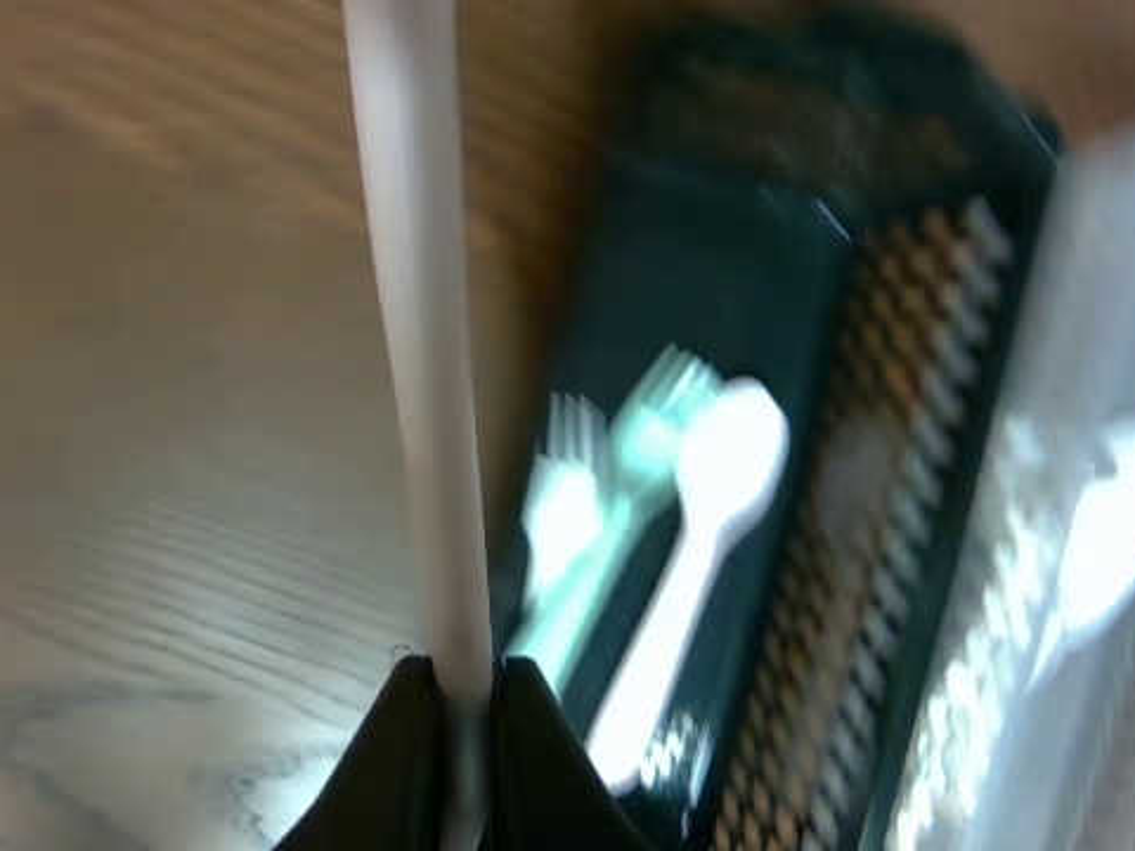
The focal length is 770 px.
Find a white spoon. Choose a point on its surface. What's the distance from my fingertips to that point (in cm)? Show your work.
Where the fingertips would meet: pixel (450, 698), depth ≈ 9.5 cm
White spoon: pixel (731, 450), depth ≈ 28.5 cm
Ahead = object depth - fingertip depth = 28.5 - 9.5 = 19.0 cm
Right of the fingertips ≈ 10.3 cm
Down from the fingertips ≈ -2.5 cm
Straight-line distance = √(ahead² + right² + down²) = √(19.0² + 10.3² + (-2.5)²) = 21.8 cm
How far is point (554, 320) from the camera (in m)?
0.28
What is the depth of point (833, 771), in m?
0.28
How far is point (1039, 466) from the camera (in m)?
0.29
